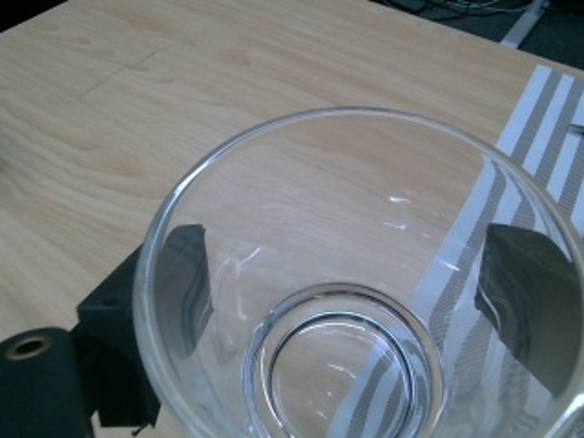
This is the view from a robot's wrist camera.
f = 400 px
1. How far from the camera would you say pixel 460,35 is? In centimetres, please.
42.7 cm.
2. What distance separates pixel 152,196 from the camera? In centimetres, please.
30.3 cm.
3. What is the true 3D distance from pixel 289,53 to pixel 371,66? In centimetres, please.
8.5 cm.
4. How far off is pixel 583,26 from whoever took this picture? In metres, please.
1.626 m.
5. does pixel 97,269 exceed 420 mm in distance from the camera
No.
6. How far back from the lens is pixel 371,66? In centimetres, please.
39.4 cm.
